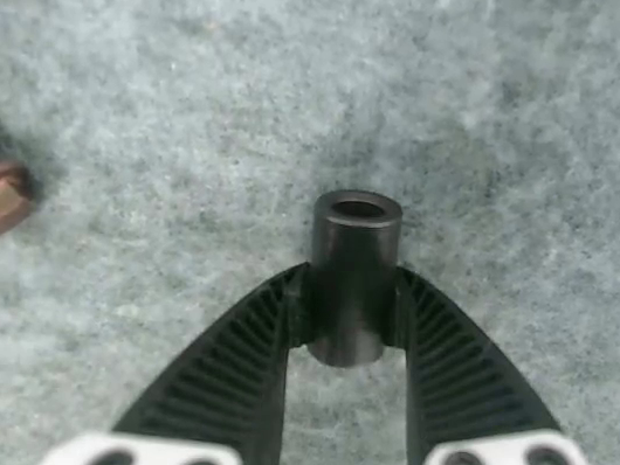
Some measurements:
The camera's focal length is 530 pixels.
gripper aperture needed for the black sleeve @ (353, 255)? Roughly is fine. Tell me briefly.
From the image, the width of the black sleeve @ (353, 255) is estimated at 2 cm.
Longest visible extent of the black sleeve @ (353, 255)? Roughly is fine. Tell me briefly.
The span of the black sleeve @ (353, 255) along its longest direction is 4 cm.
